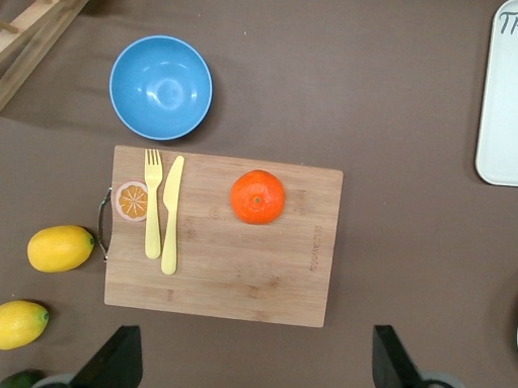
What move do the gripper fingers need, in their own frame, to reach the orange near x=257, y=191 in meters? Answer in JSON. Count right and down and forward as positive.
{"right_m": -0.023, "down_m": -0.024, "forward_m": 0.352}
